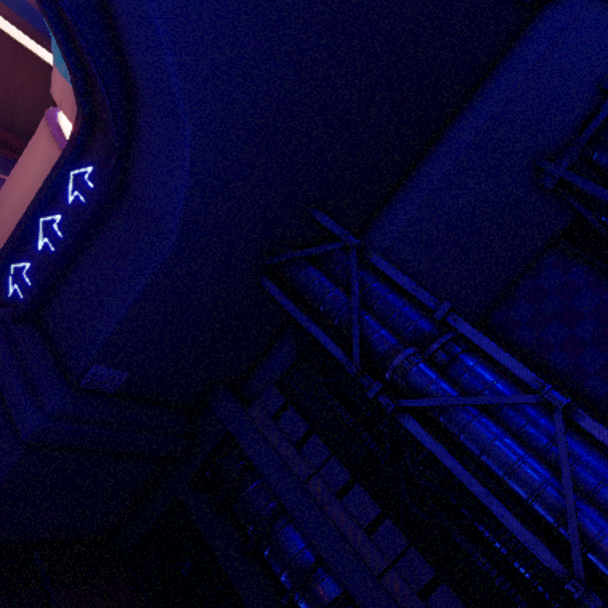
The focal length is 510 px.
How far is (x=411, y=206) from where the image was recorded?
13.2 metres

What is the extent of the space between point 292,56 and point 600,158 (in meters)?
7.95

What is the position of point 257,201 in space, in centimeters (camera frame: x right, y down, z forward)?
(-97, -206, 1106)

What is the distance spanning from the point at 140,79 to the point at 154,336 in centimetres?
500

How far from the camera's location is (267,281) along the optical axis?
12044 millimetres

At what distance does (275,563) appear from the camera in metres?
11.4

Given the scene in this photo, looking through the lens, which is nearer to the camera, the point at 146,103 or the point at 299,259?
the point at 146,103

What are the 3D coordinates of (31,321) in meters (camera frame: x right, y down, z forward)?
(-6.44, 0.48, 12.21)

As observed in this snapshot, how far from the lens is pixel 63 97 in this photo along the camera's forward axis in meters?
15.8

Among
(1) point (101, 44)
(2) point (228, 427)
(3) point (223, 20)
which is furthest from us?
(2) point (228, 427)

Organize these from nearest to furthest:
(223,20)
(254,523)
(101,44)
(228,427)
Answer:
(223,20) → (101,44) → (254,523) → (228,427)

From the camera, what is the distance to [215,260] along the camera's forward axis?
11.2 m

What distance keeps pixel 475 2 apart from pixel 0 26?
1587 inches

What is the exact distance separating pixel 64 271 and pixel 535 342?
455 inches

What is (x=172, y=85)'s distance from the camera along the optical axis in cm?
898

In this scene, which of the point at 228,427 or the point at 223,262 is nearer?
the point at 223,262

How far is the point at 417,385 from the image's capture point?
923 cm

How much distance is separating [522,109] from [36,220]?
12167 mm

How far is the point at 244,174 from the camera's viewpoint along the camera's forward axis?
10.5m

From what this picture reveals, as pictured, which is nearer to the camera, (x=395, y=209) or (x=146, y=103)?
(x=146, y=103)

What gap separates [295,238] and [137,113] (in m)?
4.15

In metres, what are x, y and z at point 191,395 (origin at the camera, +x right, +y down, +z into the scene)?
(-2.93, 2.44, 13.18)

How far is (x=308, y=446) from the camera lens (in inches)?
457
